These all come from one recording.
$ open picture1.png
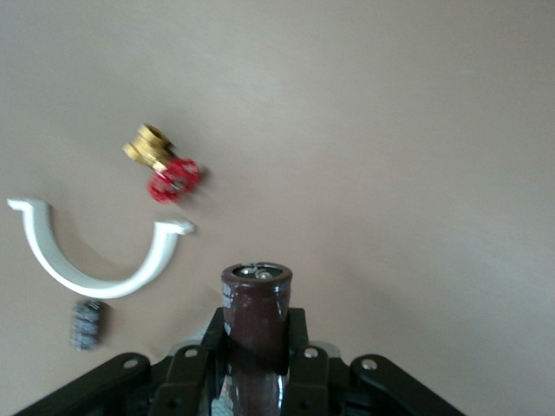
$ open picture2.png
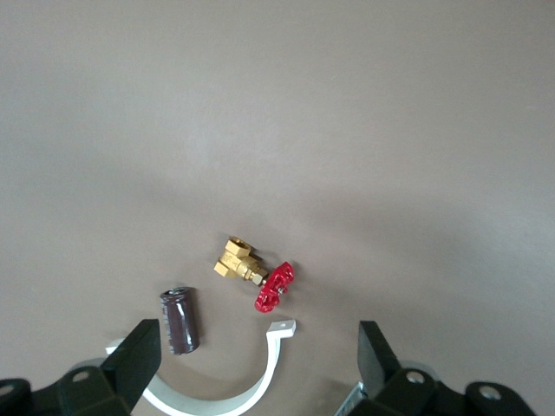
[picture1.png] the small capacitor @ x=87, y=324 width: 1.2 inches
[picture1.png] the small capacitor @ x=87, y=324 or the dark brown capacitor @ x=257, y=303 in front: the dark brown capacitor
